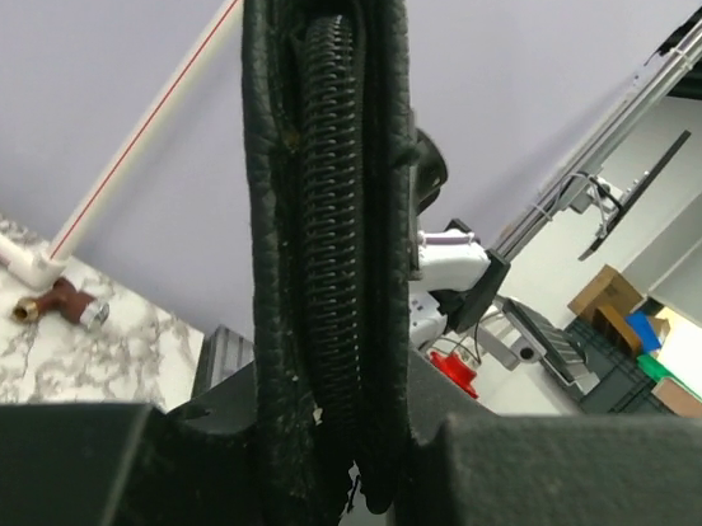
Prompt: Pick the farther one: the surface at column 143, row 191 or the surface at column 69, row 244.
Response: The surface at column 143, row 191 is further away.

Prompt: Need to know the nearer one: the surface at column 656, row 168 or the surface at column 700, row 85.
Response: The surface at column 656, row 168.

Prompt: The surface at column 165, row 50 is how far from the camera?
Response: Around 68.4 centimeters.

